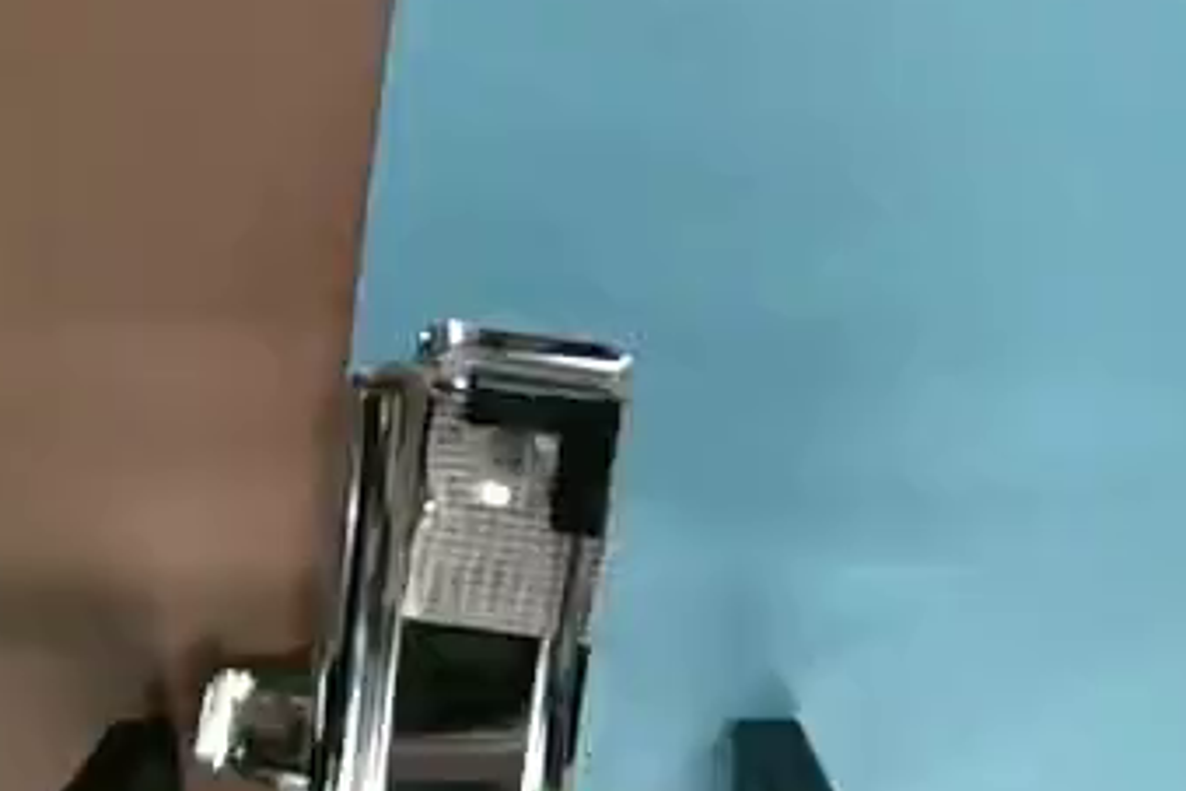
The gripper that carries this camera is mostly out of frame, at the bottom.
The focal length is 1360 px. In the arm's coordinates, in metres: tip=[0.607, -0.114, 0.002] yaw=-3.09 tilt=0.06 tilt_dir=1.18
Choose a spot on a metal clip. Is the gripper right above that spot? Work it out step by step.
Metal clip: at (467, 593)
Going straight down, the gripper lands at: (465, 757)
Offset right in the image ≈ 0.001 m
Offset up in the image ≈ 0.025 m
Image right, in the arm's axes = (cos(yaw), sin(yaw)) = (cos(-3.09), sin(-3.09)) = (-0.999, -0.052)
Image up, in the arm's axes = (-sin(yaw), cos(yaw)) = (0.052, -0.999)
Move = offset right × image right + offset up × image up = 0.001 × (-0.999, -0.052) + 0.025 × (0.052, -0.999) = (0.000, -0.025) m
Goal = tip + move = (0.607, -0.114) + (0.000, -0.025) = (0.607, -0.139) m
Length of the move = √(0.000² + (-0.025)²) = 0.025 m
Lined up (within 0.02 m)? 0.025 ≥ 0.02, so no
